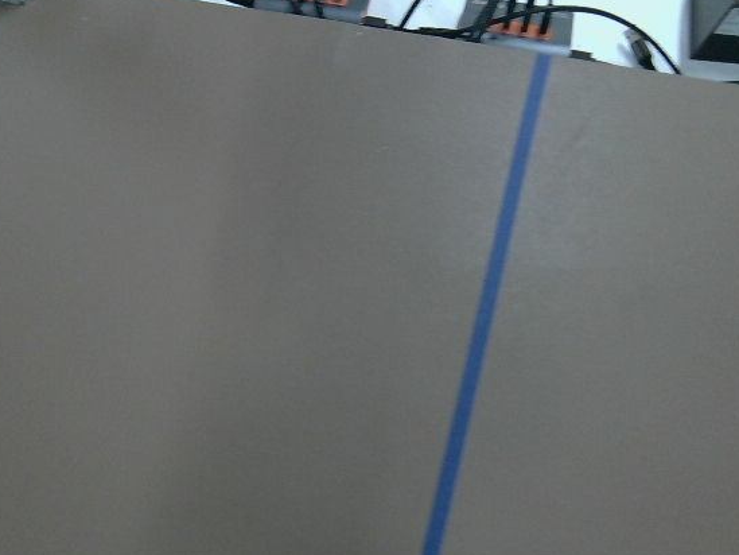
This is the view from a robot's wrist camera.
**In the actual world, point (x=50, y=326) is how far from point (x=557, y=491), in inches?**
12.7 in

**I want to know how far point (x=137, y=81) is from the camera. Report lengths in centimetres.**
43.2 cm

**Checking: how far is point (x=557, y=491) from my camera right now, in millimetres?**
357 mm

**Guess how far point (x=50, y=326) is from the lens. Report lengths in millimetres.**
385 mm

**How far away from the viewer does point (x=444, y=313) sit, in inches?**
15.2 in

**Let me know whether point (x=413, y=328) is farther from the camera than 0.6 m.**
nope

